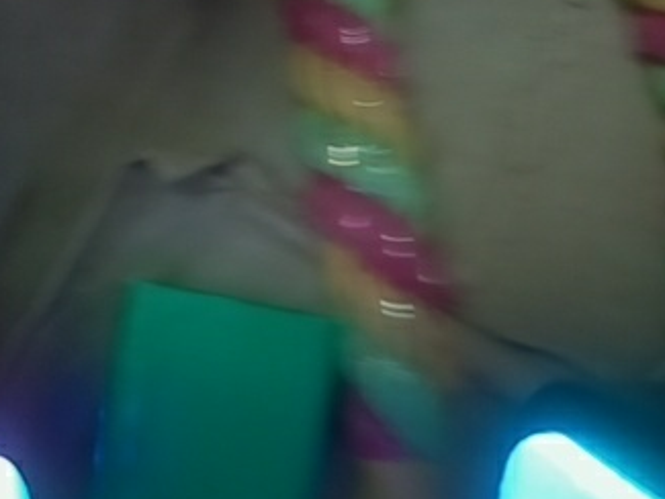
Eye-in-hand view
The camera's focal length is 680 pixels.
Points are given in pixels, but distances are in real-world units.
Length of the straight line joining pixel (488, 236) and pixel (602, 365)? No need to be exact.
3 cm
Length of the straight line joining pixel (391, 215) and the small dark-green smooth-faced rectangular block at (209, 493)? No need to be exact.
6 cm
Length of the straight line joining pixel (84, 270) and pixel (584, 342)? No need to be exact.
10 cm
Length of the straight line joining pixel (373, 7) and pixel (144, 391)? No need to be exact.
8 cm
